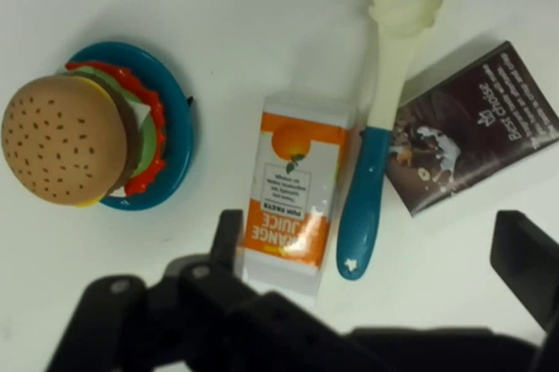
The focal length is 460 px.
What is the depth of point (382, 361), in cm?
7.8
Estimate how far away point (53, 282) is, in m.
0.323
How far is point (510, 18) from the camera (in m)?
0.207
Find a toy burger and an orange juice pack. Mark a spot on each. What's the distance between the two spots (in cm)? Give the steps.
Toy burger: pixel (63, 140), depth ≈ 21.2 cm
Orange juice pack: pixel (290, 191), depth ≈ 20.3 cm
Offset across the image ≈ 10.6 cm
Depth offset = 21.2 − 20.3 = 0.9 cm
Straight-line distance = √(offset across the image² + depth offset²) = √(10.6² + 0.9²) = 10.6 cm
